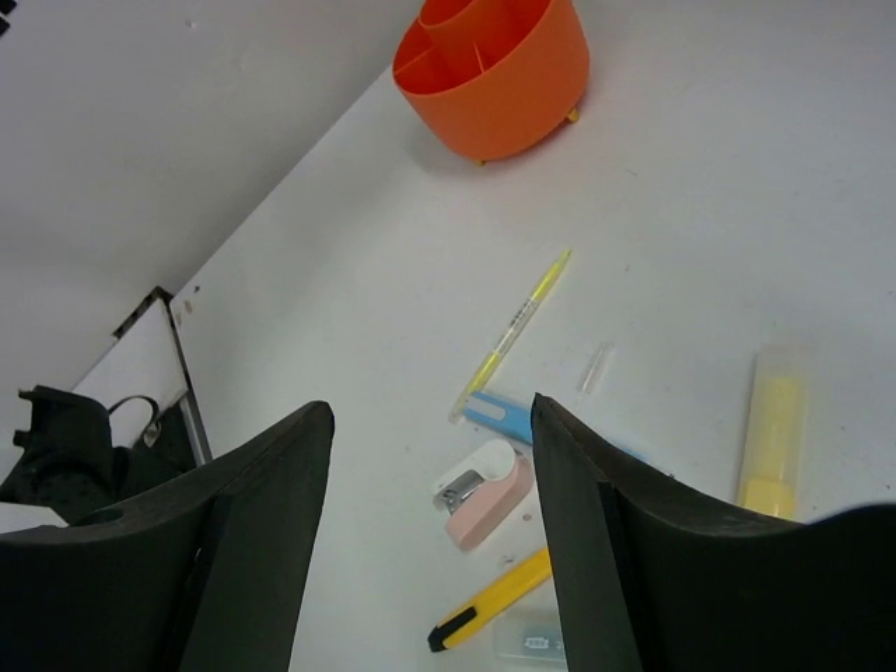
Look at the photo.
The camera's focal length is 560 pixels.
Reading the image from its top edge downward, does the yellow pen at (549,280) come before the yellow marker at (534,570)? Yes.
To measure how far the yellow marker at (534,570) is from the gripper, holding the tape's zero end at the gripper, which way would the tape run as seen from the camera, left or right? Right.
